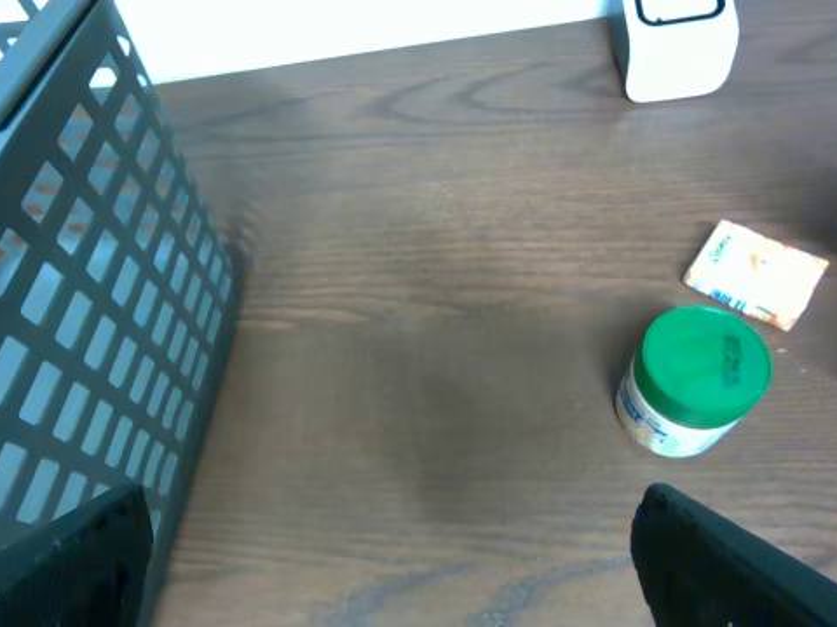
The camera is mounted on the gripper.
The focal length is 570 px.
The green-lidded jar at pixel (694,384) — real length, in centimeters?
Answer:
Roughly 9.6 cm.
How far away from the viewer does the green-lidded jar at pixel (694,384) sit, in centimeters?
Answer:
Roughly 30.3 cm.
